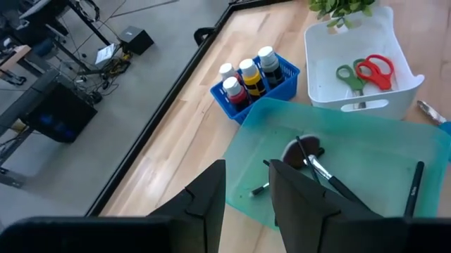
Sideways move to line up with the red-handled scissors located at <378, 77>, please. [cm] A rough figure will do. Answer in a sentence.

It's 24 centimetres to the right.

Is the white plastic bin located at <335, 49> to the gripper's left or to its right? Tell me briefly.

My answer: right.

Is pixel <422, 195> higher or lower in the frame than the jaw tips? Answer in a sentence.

In the frame, pixel <422, 195> appears lower than the jaw tips.

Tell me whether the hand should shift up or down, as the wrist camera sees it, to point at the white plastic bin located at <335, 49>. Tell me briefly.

Up, in the image.

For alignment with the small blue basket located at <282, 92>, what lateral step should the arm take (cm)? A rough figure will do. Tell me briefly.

From here, 9 centimetres to the right.

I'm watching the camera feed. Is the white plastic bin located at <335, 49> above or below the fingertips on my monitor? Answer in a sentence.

In the image, the white plastic bin located at <335, 49> is above the fingertips.

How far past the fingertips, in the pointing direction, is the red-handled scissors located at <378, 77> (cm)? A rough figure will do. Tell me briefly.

Looks like 28 centimetres.

